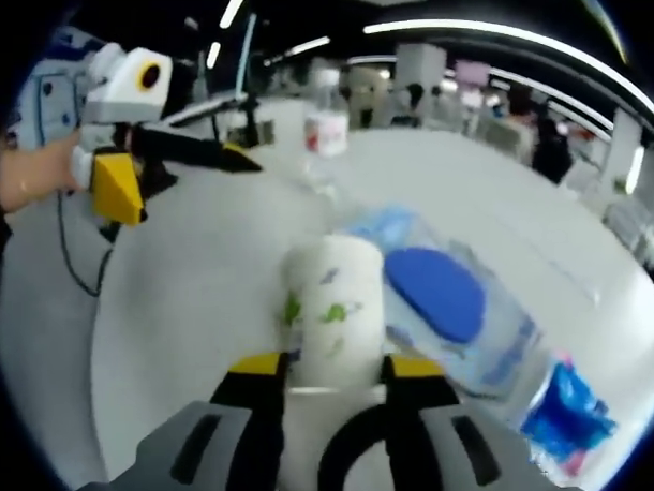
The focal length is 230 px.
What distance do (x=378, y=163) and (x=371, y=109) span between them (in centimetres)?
426.7

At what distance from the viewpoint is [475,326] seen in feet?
0.470

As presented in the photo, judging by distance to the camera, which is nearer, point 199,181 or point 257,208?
point 257,208

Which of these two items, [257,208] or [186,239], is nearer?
[186,239]

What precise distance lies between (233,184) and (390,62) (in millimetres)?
4998

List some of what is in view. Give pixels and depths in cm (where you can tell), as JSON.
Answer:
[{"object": "small crumpled blue wrapper", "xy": [570, 415]}, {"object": "white round table", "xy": [181, 315], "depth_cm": 17.0}]

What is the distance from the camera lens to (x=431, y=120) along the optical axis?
85.13 inches

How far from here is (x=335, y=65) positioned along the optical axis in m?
3.746

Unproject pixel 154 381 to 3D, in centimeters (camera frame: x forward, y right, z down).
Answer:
(11.8, -13.9, 10.7)

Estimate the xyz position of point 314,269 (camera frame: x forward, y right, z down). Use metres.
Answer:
(0.118, -0.006, 0.013)

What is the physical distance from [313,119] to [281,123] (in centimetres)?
164.1

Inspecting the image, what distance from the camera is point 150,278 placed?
20.3cm

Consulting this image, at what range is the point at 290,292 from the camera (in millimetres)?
121

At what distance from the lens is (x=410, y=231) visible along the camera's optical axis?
0.769ft

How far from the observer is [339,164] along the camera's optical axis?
0.420 meters

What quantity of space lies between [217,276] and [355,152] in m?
0.401

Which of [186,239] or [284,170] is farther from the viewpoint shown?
[284,170]

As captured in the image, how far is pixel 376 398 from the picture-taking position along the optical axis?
122 mm
